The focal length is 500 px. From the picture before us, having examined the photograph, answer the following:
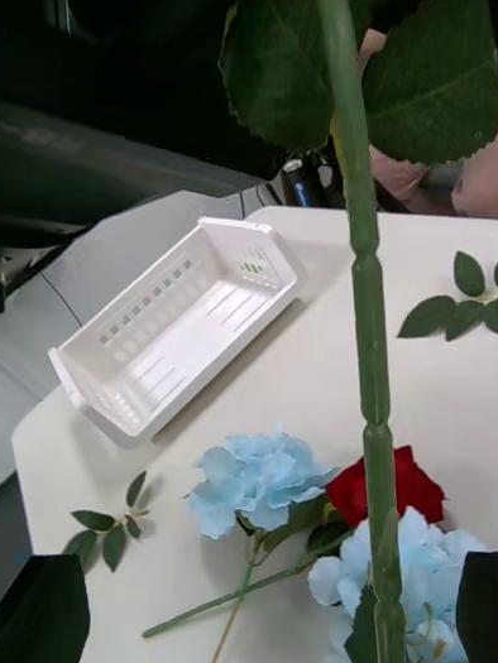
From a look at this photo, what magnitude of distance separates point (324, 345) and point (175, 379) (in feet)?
0.84

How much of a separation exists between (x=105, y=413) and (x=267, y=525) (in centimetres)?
35.0

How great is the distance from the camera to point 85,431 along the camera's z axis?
83.1 centimetres

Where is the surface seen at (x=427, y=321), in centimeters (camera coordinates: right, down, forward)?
(20.4, -1.2, 56.2)

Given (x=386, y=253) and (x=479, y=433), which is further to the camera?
(x=386, y=253)

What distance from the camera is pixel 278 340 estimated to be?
2.341ft

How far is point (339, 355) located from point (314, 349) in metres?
0.05

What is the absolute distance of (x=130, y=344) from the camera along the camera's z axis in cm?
90.0

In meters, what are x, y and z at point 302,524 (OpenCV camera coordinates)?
(0.049, 0.177, 0.456)

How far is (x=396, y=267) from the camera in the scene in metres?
0.68

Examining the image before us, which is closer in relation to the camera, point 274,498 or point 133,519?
point 274,498

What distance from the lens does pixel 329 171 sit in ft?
3.63

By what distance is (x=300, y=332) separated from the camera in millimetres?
699

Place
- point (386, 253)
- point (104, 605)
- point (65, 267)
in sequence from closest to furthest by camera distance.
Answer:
point (104, 605) < point (386, 253) < point (65, 267)

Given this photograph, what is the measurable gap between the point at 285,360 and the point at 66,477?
1.254 ft

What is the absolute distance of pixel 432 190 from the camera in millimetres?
1438

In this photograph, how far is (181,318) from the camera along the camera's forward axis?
3.026ft
